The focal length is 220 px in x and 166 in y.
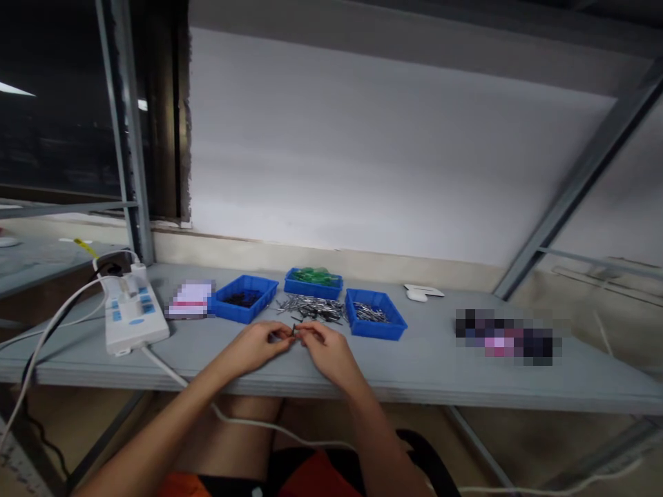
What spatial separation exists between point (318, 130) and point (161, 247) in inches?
24.32

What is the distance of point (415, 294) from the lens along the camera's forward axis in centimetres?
65.0

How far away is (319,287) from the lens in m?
0.535

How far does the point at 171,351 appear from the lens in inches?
11.78

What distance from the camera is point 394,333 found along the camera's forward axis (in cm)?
42.7

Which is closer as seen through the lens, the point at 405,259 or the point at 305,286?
the point at 305,286

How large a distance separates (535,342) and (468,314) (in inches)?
4.34

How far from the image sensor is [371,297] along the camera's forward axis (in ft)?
1.813

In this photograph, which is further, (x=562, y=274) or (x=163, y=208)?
(x=562, y=274)

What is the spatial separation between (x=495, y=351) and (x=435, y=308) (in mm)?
163

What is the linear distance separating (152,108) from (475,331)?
38.96 inches

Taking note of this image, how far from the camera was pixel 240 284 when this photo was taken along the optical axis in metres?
0.491

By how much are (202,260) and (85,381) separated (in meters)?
0.395

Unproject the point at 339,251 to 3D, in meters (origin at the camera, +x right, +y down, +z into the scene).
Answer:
(0.019, 0.014, 0.668)

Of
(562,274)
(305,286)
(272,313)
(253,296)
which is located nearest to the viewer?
(272,313)

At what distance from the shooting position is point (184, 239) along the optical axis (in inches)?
22.76

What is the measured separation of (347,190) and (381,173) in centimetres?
10.8

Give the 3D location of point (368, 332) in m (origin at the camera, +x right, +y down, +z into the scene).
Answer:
(0.065, 0.209, 0.421)

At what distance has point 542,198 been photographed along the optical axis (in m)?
0.697

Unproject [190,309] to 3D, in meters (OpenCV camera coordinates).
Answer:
(-0.276, 0.158, 0.386)

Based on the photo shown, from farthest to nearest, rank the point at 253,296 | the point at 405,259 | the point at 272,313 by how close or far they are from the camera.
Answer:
the point at 405,259, the point at 253,296, the point at 272,313

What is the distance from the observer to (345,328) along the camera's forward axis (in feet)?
1.505
